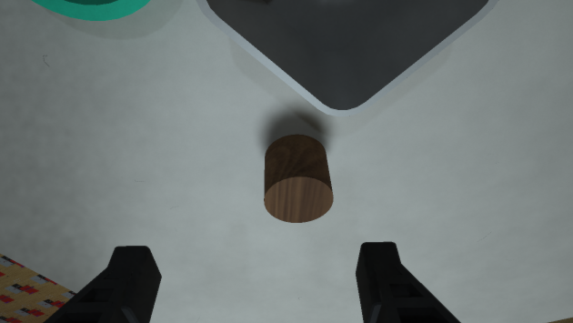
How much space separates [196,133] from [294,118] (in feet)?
0.24

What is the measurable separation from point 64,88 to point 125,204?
11.6 centimetres

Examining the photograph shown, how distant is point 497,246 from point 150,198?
1.129ft

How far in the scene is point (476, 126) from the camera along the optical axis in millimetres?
277

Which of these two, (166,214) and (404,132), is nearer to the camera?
(404,132)

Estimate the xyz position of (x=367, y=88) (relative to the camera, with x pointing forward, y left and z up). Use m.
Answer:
(0.184, -0.040, 0.036)

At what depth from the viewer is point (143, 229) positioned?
347 millimetres

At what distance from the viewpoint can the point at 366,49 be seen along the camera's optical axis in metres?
0.20

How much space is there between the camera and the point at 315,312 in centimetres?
47.3

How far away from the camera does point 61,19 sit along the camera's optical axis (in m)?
0.21

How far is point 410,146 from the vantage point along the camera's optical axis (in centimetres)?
28.8

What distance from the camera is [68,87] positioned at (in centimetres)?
24.4

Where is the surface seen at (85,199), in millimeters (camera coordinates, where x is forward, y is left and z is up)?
(317, 171, -32)

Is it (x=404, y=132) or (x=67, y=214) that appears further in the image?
(x=67, y=214)

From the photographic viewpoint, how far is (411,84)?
0.25 meters

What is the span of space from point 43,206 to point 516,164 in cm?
39.9

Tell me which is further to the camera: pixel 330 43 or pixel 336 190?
pixel 336 190
